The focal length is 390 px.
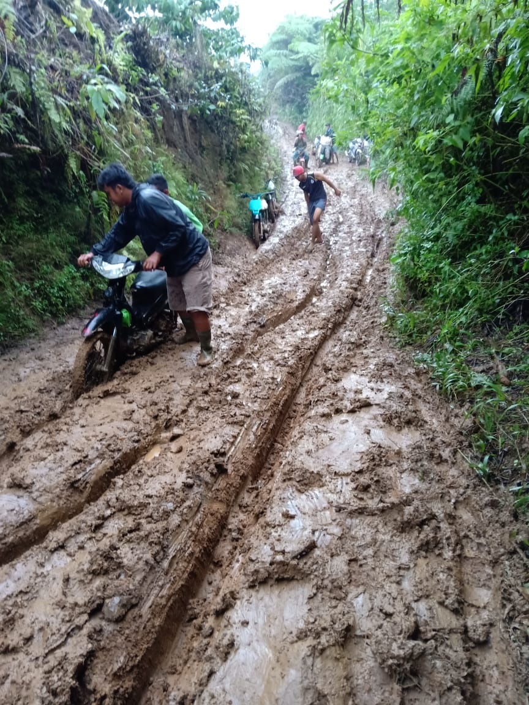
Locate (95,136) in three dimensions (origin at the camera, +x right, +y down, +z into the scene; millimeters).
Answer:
(-2110, -2707, 4844)

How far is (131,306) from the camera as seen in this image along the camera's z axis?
3709mm

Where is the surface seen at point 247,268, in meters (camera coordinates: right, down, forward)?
(-0.28, -1.41, 6.48)

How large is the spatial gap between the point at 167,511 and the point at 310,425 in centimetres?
115

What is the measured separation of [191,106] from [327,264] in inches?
191

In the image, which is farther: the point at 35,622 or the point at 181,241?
the point at 181,241

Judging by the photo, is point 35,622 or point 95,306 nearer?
point 35,622

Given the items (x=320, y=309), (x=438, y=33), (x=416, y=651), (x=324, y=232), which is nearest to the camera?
(x=416, y=651)

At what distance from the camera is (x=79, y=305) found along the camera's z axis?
457cm

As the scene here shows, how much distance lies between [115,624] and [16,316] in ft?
11.2

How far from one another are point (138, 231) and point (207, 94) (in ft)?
22.6

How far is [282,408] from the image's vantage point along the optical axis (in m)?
2.98

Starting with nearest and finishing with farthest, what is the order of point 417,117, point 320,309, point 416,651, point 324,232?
point 416,651 → point 417,117 → point 320,309 → point 324,232

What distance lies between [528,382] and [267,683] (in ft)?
7.34

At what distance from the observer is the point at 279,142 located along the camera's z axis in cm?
1784

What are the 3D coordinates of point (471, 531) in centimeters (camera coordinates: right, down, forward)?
(104, 90, 195)

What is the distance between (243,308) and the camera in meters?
4.79

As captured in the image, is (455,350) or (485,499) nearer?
(485,499)

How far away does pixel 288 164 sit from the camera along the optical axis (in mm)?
15125

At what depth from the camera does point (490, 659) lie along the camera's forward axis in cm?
146

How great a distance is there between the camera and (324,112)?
18703mm

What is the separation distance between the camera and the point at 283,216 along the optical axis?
952cm

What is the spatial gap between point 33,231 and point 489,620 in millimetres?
5133
